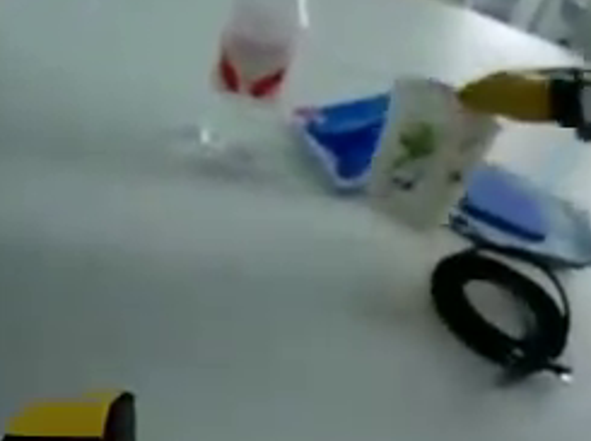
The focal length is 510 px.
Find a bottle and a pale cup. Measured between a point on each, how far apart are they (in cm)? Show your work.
Bottle: at (259, 46), depth: about 32.6 cm
Pale cup: at (423, 148), depth: about 30.7 cm
Gap in the image plane: about 12.5 cm
Depth gap = 32.6 - 30.7 = 1.9 cm
Straight-line distance = sqrt(gap in the image plane^2 + depth gap^2) = sqrt(12.5^2 + 1.9^2) = 12.6 cm
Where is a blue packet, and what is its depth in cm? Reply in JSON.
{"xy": [346, 138], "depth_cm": 42.5}
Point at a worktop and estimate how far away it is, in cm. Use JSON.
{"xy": [145, 384], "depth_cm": 22.0}
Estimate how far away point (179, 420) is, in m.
0.213
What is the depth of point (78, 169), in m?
0.316
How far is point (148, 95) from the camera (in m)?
0.420
